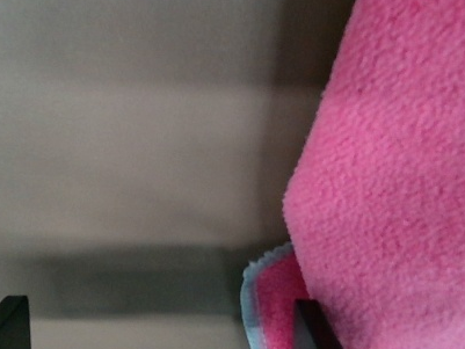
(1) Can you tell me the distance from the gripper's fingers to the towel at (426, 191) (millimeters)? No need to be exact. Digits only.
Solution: 98
